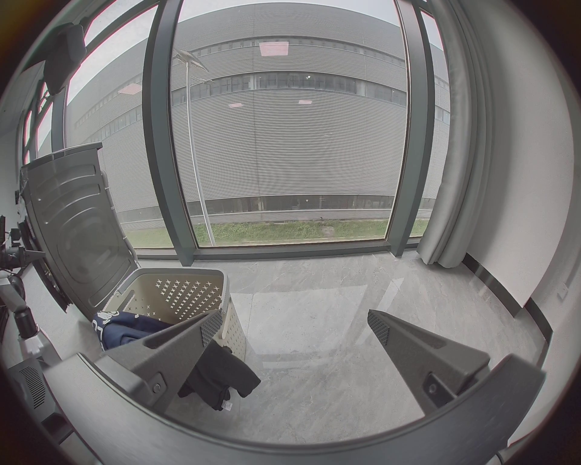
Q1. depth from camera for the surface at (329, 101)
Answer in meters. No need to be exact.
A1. 0.69 meters, roughly.

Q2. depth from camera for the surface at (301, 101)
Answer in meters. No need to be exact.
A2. 0.68 meters, roughly.

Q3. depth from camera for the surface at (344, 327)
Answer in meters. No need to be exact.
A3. 0.60 meters, roughly.

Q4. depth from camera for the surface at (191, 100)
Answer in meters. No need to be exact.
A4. 0.62 meters, roughly.

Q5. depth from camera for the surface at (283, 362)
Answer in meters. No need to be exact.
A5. 0.48 meters, roughly.

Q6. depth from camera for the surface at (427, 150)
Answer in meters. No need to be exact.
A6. 0.66 meters, roughly.

